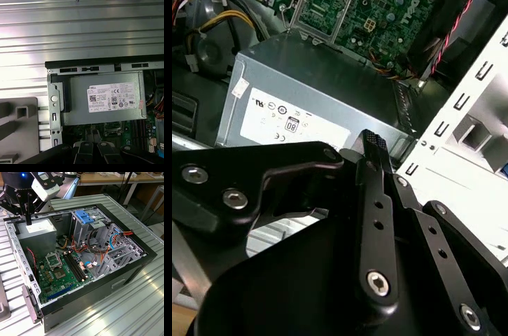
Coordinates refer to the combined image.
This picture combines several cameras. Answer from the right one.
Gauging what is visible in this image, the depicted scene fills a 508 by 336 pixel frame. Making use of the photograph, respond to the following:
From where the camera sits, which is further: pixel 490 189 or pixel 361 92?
pixel 490 189

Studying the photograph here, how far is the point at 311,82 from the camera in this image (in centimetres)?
20.5

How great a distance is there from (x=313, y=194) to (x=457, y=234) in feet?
0.190

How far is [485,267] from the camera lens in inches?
3.66

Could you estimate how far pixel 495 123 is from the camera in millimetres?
351

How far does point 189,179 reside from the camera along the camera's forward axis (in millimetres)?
72

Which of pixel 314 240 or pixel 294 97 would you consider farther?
pixel 294 97

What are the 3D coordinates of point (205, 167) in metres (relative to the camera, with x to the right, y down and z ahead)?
(-0.037, 0.000, 0.078)

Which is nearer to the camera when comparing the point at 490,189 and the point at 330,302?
the point at 330,302

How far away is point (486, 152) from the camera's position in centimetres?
37.5

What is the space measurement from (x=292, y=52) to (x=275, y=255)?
210 mm

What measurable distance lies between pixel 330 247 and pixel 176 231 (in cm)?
4.0

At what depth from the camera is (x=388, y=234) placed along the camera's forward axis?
81 millimetres

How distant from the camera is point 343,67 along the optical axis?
0.889 feet

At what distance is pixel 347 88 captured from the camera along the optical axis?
228mm

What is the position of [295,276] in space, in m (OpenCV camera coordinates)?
(-0.011, 0.026, 0.067)

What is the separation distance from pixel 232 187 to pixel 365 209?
39 mm
